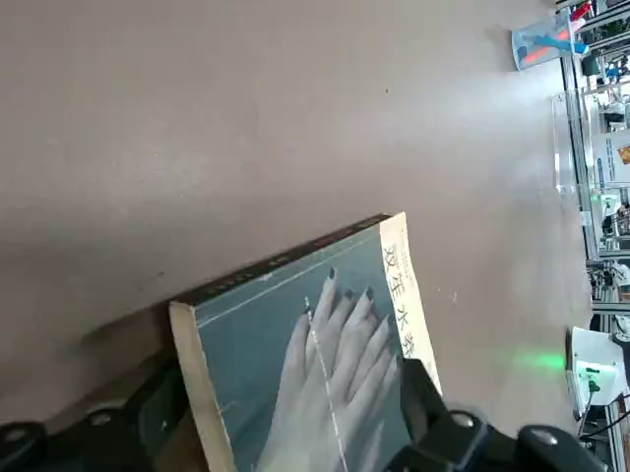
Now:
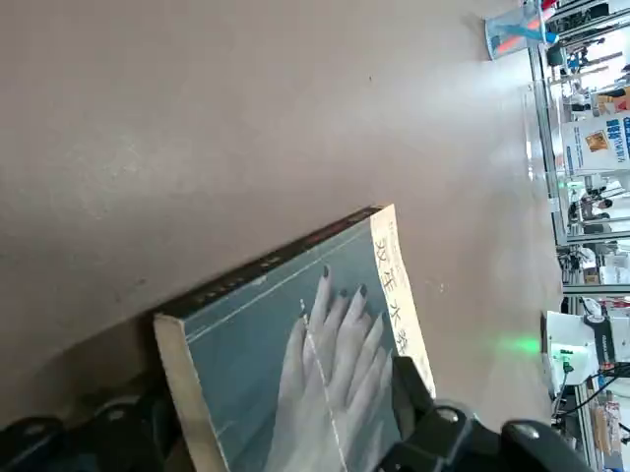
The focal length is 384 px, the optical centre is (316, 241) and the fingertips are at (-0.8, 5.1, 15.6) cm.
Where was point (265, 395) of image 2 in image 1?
[267, 383]
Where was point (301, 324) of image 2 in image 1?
[305, 320]
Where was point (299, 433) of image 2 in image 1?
[298, 421]
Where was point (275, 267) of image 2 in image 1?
[282, 266]
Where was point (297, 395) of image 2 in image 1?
[298, 386]
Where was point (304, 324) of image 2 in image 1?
[308, 320]
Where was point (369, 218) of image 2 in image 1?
[378, 225]
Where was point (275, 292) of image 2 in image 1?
[281, 288]
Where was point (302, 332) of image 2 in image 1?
[306, 328]
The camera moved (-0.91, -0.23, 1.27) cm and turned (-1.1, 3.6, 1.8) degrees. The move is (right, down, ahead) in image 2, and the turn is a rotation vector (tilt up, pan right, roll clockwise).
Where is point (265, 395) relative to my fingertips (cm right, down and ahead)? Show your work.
In image 1: (267, 383)
Lens distortion: small
Corrected for the turn = (267, 383) rotated by (1.1, -3.6, -1.8) degrees = (247, 378)
Disparity in x = 247 - 265 = -18 px
Pixels from centre = 247 - 316 = -69 px
Depth = (focal length * move right - pixels from centre * move ahead) / disparity = (384 * (-0.91) - (-69) * 1.27) / (-18) = (-349.44 - (-87.63)) / (-18) = -261.81 / (-18) = 14.5 cm
Right of the camera = (x - centre x) * depth / focal length = (265 - 316) * 14.5 / 384 = -1.9 cm
Down from the camera = (y - centre y) * depth / focal length = (395 - 241) * 14.5 / 384 = 5.8 cm
Offset = (right, down, depth) - fingertips = (-1.9, 5.8, 14.5) - (-0.8, 5.1, 15.6) = (-1.1, 0.7, -1.1) cm
Between the fingers? yes
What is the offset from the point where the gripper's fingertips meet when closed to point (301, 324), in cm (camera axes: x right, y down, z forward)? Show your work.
In image 1: (305, 320)
Lens distortion: small
Corrected for the turn = (305, 320) rotated by (1.1, -3.6, -1.8) degrees = (283, 313)
Disparity in x = 283 - 301 = -18 px
Pixels from centre = 283 - 316 = -33 px
Depth = (focal length * move right - pixels from centre * move ahead) / disparity = (384 * (-0.91) - (-33) * 1.27) / (-18) = (-349.44 - (-41.91)) / (-18) = -307.53 / (-18) = 17.1 cm
Right of the camera = (x - centre x) * depth / focal length = (301 - 316) * 17.1 / 384 = -0.7 cm
Down from the camera = (y - centre y) * depth / focal length = (324 - 241) * 17.1 / 384 = 3.7 cm
Offset = (right, down, depth) - fingertips = (-0.7, 3.7, 17.1) - (-0.8, 5.1, 15.6) = (0.1, -1.4, 1.5) cm
Between the fingers? no
